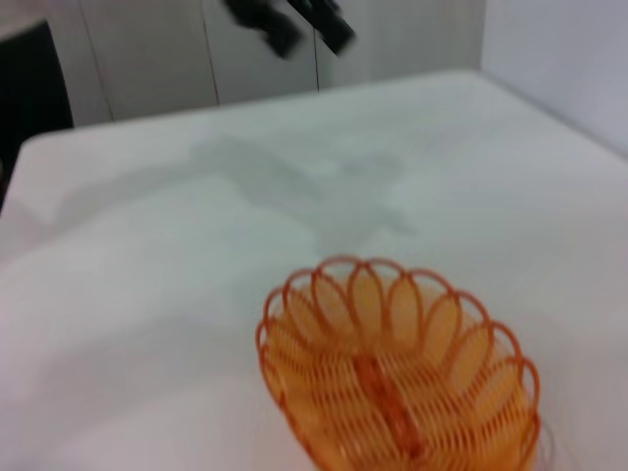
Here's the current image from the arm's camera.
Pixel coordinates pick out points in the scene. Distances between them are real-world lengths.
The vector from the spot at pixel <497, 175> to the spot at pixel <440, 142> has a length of 9.2 cm.
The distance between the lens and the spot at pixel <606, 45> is 62.9 cm.
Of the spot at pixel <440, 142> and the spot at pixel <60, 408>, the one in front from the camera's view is the spot at pixel <60, 408>.
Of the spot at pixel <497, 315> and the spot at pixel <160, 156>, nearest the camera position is the spot at pixel <497, 315>.
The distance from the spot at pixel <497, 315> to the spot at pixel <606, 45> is 36.1 cm.
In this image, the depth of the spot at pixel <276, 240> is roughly 54.0 cm.
